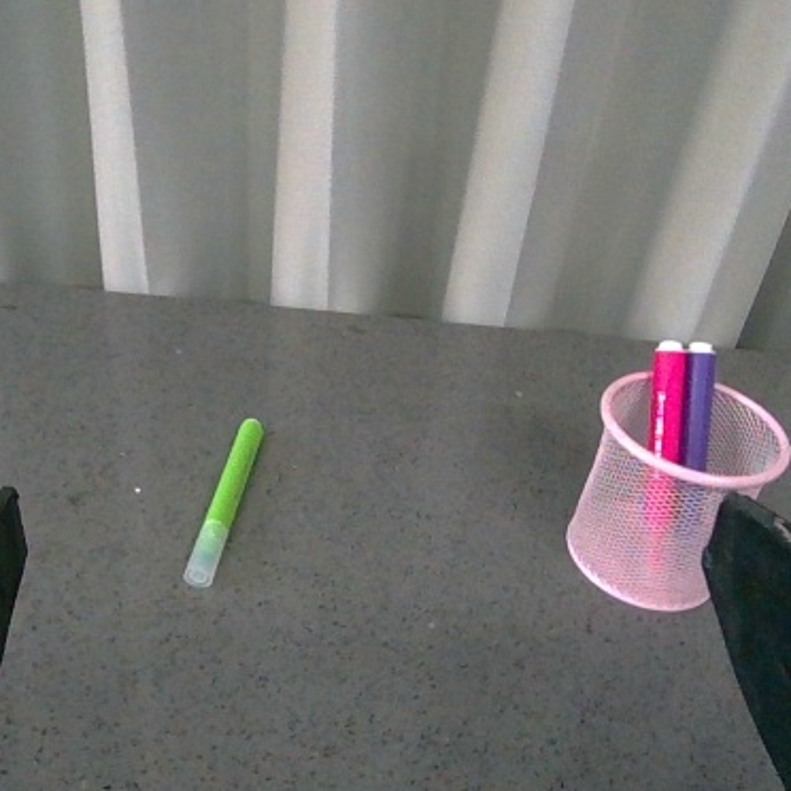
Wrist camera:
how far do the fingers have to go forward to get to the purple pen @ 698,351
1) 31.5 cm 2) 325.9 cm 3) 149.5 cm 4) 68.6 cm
1
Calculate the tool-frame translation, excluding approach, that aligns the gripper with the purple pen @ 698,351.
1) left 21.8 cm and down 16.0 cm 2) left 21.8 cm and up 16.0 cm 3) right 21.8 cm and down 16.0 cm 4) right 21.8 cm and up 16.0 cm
3
